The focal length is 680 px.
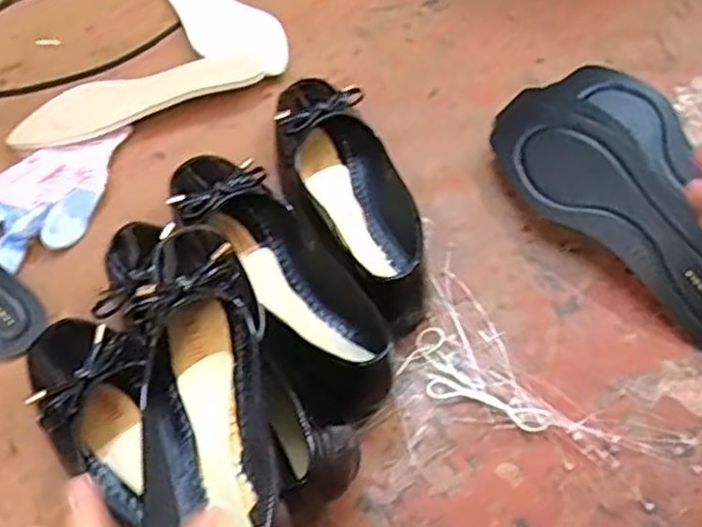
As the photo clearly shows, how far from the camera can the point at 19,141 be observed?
0.607 m

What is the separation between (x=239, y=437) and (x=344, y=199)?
0.232 m

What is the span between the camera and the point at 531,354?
477 mm

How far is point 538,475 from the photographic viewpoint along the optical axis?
0.436 meters

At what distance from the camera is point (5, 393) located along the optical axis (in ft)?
1.544

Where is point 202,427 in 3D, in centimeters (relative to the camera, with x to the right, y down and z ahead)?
(-8.5, 9.4, 38.7)

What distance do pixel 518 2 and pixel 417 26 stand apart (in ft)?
0.345

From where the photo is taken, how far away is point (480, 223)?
21.32 inches

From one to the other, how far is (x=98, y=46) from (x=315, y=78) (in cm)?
24.7

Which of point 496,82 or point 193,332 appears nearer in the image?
point 193,332

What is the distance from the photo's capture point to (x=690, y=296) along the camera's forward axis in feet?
1.554

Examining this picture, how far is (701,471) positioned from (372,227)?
0.276 metres

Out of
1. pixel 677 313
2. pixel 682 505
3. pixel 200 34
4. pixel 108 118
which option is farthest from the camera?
pixel 200 34

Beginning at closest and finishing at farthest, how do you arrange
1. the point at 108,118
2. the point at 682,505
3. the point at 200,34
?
1. the point at 682,505
2. the point at 108,118
3. the point at 200,34

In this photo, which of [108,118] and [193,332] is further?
[108,118]

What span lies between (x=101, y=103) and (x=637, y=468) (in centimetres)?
52.9

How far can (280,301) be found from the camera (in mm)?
498

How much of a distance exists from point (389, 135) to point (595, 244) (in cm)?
19.9

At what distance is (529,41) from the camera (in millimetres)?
650

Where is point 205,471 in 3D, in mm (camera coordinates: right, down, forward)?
(-80, 114, 371)

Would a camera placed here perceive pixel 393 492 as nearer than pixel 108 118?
Yes

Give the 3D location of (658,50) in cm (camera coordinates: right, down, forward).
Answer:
(28.8, -19.9, 64.3)

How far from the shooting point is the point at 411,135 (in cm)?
59.6
